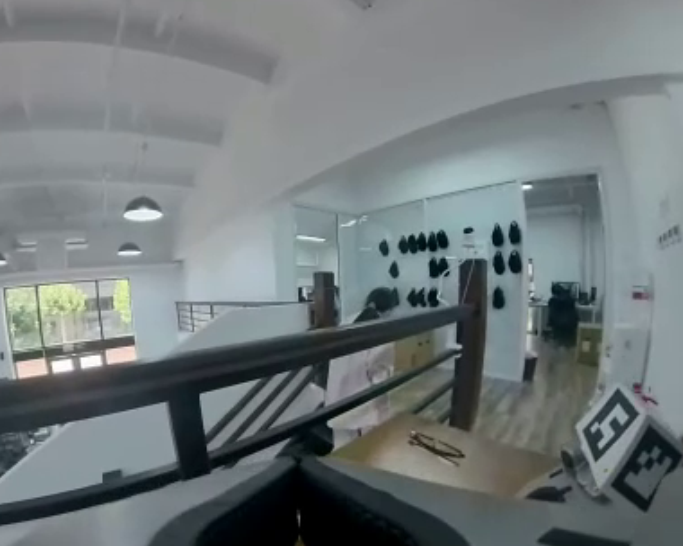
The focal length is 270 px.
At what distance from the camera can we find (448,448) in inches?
22.57

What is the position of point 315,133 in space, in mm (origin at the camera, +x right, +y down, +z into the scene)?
(-215, -1338, 2540)

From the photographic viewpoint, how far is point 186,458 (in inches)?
15.25

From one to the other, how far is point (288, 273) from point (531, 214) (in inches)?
223.10

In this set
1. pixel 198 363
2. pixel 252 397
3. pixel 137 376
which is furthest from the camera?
pixel 252 397

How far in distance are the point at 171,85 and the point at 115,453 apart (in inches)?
154.70

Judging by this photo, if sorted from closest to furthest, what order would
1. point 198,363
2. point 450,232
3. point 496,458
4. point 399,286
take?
point 198,363, point 496,458, point 450,232, point 399,286

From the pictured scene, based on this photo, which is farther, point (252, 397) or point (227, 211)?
point (227, 211)

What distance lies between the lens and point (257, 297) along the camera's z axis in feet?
12.237

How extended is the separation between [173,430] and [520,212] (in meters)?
3.749

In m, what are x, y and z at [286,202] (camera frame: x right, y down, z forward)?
(-0.708, -0.961, 3.597)

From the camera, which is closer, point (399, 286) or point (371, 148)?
point (371, 148)

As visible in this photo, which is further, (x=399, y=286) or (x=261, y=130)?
(x=399, y=286)

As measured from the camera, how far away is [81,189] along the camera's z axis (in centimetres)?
361.5

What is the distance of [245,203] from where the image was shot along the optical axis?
344.6cm

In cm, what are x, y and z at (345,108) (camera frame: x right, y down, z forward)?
(7.3, -142.4, 227.2)

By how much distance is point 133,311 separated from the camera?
4.985 m

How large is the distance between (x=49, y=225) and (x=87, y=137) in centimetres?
242.6

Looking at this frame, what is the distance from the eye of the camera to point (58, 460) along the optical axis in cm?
91.6

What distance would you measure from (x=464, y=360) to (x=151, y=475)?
154.8 centimetres

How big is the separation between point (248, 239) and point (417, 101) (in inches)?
111.52

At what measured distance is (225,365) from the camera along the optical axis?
0.463m

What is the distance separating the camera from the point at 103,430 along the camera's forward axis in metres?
1.183
